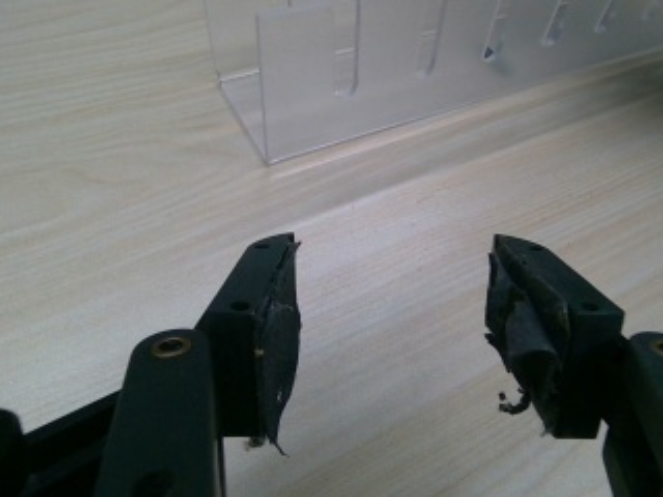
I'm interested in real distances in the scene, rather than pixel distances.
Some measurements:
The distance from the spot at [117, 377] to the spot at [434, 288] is 11 cm.
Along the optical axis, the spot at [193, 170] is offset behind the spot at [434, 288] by 3 cm.
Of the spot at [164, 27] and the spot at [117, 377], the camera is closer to the spot at [117, 377].
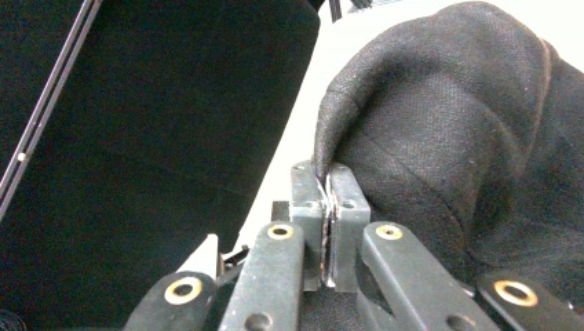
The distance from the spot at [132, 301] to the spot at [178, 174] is 60 cm.
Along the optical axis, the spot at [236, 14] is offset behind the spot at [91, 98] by 22 cm.
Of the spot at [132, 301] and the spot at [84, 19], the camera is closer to the spot at [84, 19].
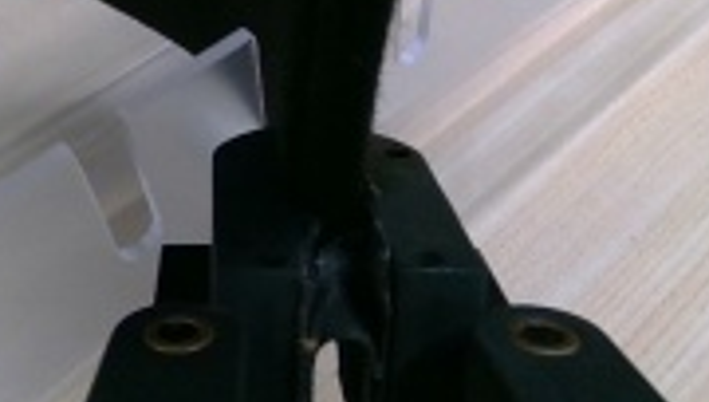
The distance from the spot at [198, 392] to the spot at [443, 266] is 3 cm.
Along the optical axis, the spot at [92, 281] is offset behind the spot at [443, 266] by 8 cm.
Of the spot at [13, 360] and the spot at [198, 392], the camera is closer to the spot at [198, 392].
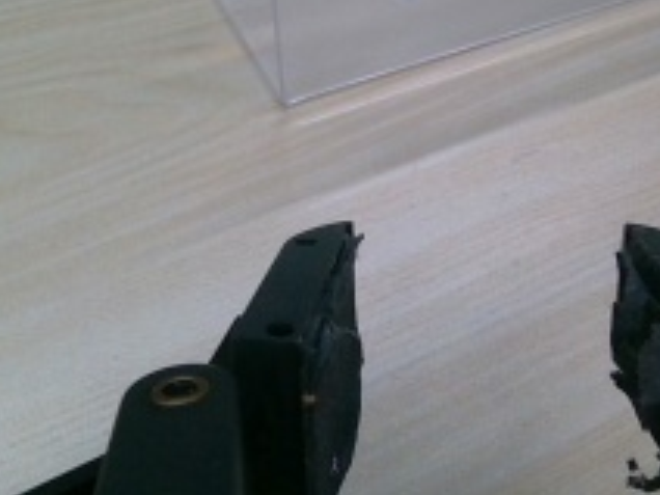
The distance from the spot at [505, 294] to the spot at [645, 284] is 7 cm.
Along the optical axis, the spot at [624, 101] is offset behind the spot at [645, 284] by 11 cm.
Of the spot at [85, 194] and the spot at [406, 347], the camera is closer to the spot at [406, 347].
